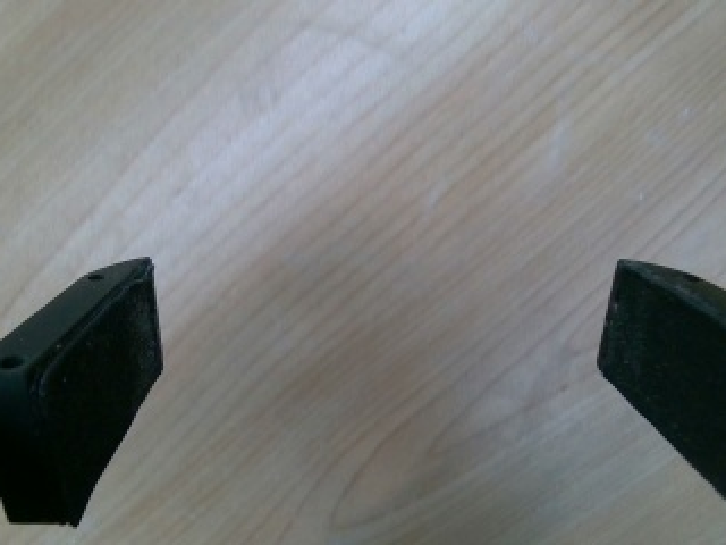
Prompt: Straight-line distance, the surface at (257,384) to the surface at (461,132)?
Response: Approx. 0.095 metres.

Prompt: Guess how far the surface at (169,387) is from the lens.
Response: Approx. 0.149 metres.

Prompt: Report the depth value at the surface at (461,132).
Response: Approx. 0.139 metres.

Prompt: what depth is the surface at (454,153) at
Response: Approx. 0.140 metres.

